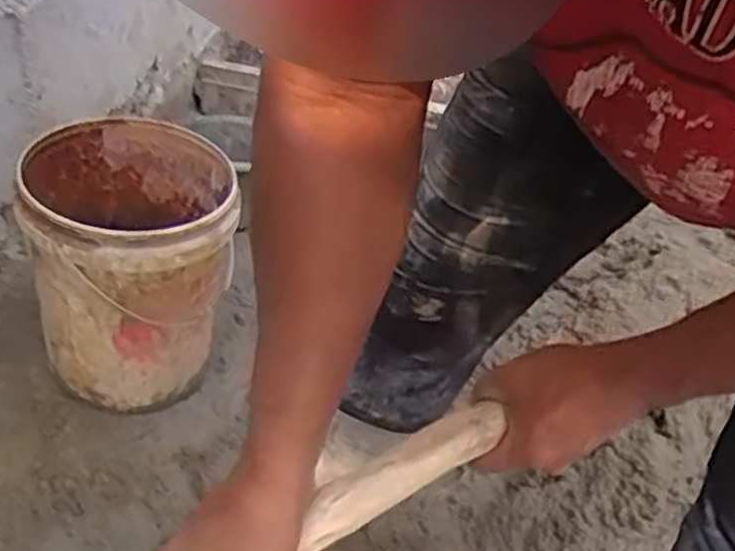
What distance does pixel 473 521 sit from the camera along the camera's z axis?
111.3cm

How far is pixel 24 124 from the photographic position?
129.7cm

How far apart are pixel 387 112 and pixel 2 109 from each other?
1011mm

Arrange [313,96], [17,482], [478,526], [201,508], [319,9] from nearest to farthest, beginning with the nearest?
[313,96] < [201,508] < [17,482] < [478,526] < [319,9]

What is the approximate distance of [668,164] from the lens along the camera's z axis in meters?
0.387

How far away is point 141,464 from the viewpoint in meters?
1.075

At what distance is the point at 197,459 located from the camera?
1106 millimetres

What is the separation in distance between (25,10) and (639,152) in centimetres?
113.1

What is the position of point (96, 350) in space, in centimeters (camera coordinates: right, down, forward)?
(-39.1, 10.7, 105.9)

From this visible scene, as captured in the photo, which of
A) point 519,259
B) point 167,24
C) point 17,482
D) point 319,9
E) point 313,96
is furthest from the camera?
point 319,9

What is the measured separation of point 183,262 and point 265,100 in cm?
59.1

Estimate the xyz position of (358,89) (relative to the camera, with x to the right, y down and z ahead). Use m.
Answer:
(-0.007, -0.099, 0.432)

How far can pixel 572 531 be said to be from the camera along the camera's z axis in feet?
3.527

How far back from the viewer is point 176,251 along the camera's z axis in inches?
38.47

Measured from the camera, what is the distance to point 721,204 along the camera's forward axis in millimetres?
383

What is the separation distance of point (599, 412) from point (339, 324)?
0.188 m

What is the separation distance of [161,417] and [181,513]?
0.557ft

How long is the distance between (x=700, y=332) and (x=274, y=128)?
0.289 metres

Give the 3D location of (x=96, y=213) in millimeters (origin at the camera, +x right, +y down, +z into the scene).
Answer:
(-442, -101, 1217)

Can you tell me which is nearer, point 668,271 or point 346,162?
point 346,162

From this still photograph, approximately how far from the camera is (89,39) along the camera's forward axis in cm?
143.5

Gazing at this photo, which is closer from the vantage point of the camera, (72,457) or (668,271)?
(72,457)
